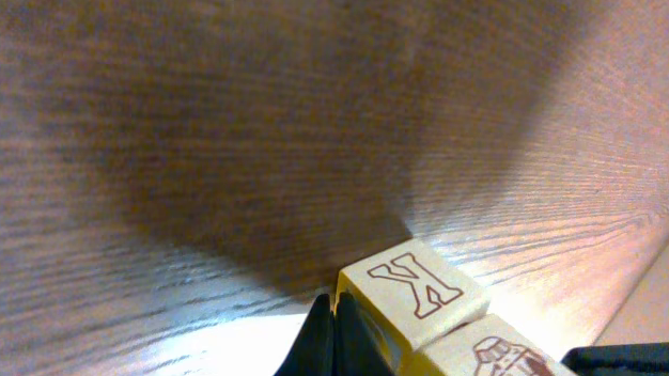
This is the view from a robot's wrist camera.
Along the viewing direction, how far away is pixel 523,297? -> 22.4 cm
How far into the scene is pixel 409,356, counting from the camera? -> 8.4 cm
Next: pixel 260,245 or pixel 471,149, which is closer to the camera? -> Pixel 260,245
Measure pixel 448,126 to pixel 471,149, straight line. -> 1.7 cm
